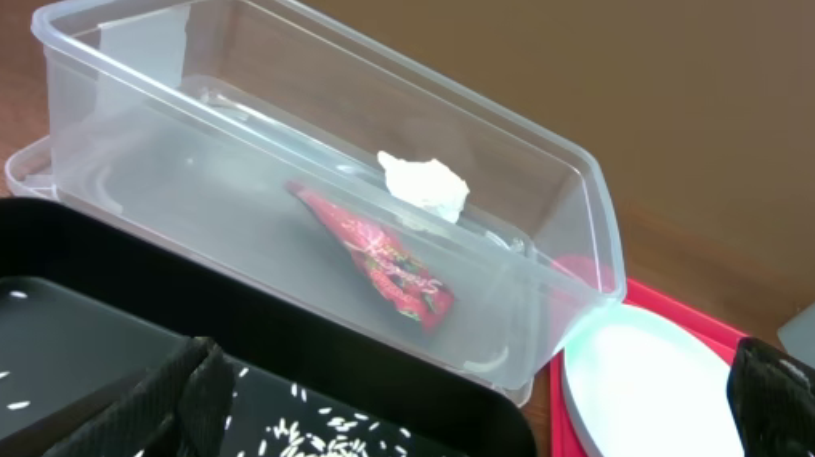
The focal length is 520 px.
Query: Let me know if the red snack wrapper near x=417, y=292 or the black tray near x=121, y=297 is nearer to the fingertips.
1. the red snack wrapper
2. the black tray
Result: 1
Query: If the end effector travels 70 cm straight along where it's pointed, does it stop short of the red tray near x=642, y=294?
1. No
2. Yes
Result: 1
Query: i need the depth for the white tissue
1. 63.7 cm
2. 37.7 cm
Result: 2
Query: Camera view: the red tray near x=642, y=294 left or right of the gripper?
1. left
2. right
Result: 2
Query: The white tissue, left or right of the fingertips, and how much?
1. 4.1 cm to the left
2. 4.1 cm to the right
Result: 1
